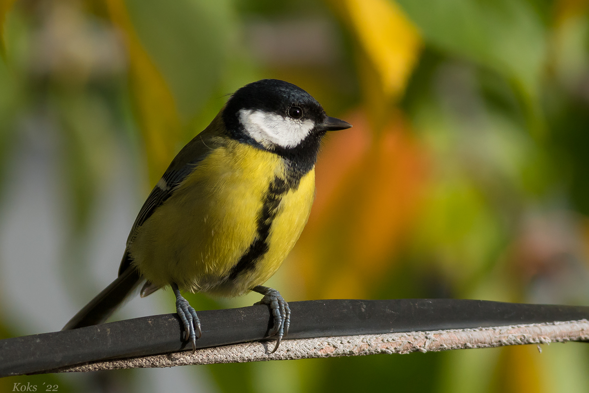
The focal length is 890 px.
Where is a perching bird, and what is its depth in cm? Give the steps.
Pixel: (226, 206)
Opposite edges: (68, 329), (311, 98)
Span in pixels = sqrt((311 - 68)^2 + (329 - 98)^2) = 335 px
Physical span ≈ 11.2 cm
Depth = focal length * physical span / span in pixels = 890 * 11.2 / 335 = 29.8 cm
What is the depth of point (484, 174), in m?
0.36
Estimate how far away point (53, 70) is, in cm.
34.6
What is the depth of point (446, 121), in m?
0.36
